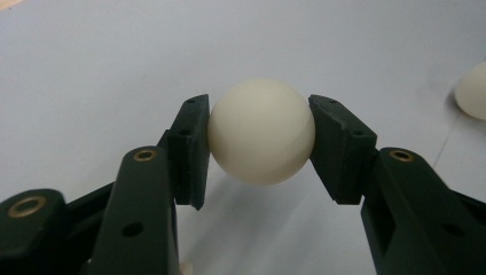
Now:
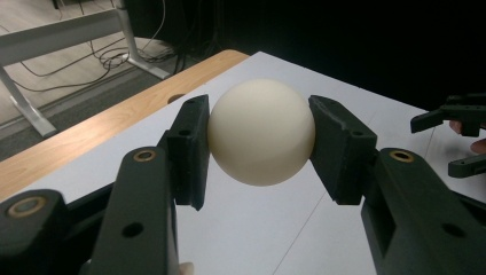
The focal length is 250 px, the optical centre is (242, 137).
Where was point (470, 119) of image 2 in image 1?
out of view
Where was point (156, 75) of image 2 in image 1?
out of view
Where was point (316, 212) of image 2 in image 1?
hidden
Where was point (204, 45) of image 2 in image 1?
out of view
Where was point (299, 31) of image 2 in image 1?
out of view
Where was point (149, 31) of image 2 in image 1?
out of view
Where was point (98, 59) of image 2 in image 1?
out of view
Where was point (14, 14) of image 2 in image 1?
out of view
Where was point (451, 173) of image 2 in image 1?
out of view
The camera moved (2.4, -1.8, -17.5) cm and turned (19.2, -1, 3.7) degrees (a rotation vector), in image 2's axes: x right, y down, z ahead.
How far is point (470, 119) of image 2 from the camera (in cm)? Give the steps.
In image 1: out of view, so can't triangulate
Estimated depth ~ 31.3 cm
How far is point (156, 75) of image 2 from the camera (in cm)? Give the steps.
In image 1: out of view, so can't triangulate
Estimated depth ~ 181.3 cm
